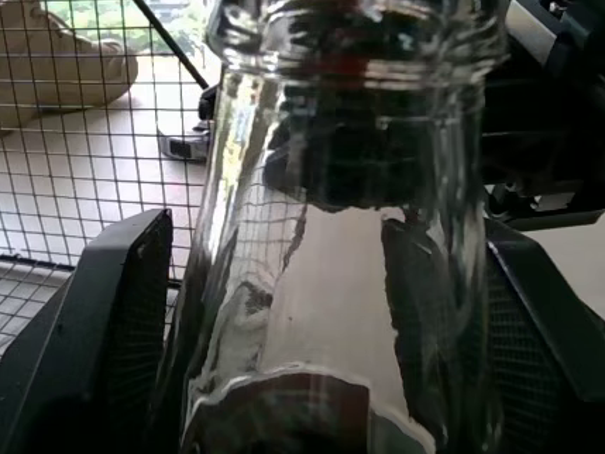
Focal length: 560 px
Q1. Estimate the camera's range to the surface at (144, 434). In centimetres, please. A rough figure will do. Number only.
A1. 7

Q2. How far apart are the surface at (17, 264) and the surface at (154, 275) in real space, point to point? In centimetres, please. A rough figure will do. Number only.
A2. 27

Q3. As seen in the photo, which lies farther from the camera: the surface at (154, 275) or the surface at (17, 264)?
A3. surface at (17, 264)

